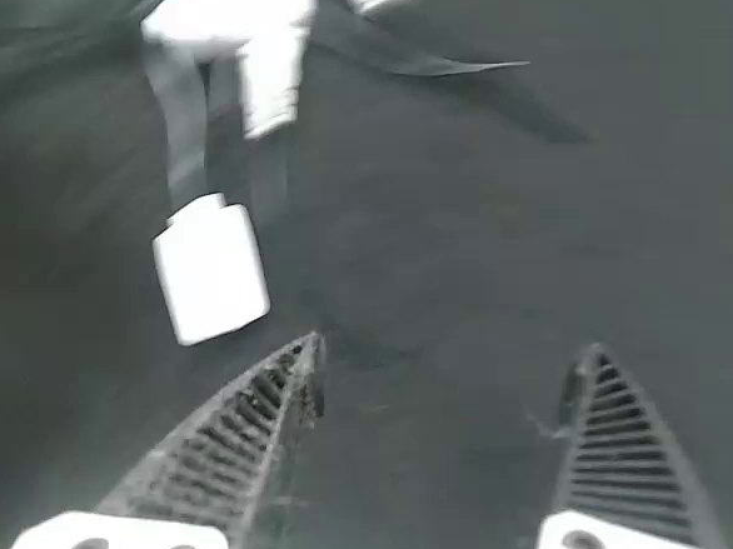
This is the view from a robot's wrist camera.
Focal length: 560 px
<question>Which is nearer to the camera, would you say: pixel (30, 443) or pixel (597, 91)?</question>
<answer>Pixel (30, 443)</answer>
<question>Between pixel (189, 358) and pixel (537, 163), what's closest to the camera?</question>
<answer>Pixel (189, 358)</answer>
<question>What depth does the camera see pixel (415, 414) at, in centimetres?</question>
<answer>About 27.4 centimetres</answer>
<question>What's the depth of pixel (438, 74) in this frame, in centimetres?</question>
<answer>About 30.2 centimetres</answer>
